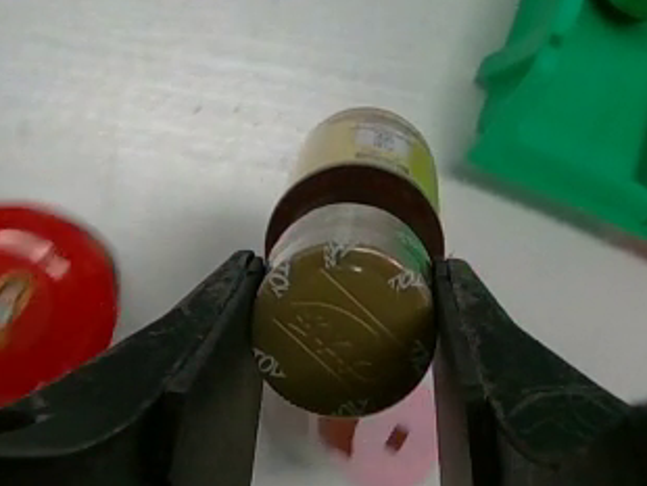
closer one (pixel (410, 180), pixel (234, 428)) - pixel (234, 428)
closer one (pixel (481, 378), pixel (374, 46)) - pixel (481, 378)
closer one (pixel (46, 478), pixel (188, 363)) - pixel (46, 478)
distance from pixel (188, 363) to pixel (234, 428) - 0.027 m
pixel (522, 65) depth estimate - 0.380 m
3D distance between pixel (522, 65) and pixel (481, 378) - 0.318 m
